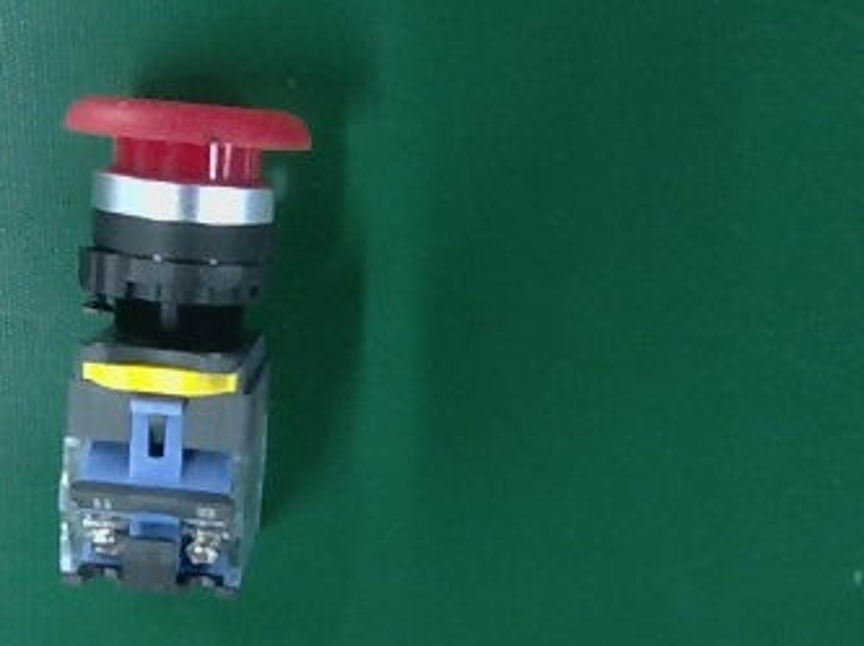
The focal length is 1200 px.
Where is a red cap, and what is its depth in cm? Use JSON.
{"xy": [169, 141], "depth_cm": 17.9}
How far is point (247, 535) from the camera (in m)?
0.201
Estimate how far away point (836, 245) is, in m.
0.213
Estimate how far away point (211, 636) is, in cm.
22.8
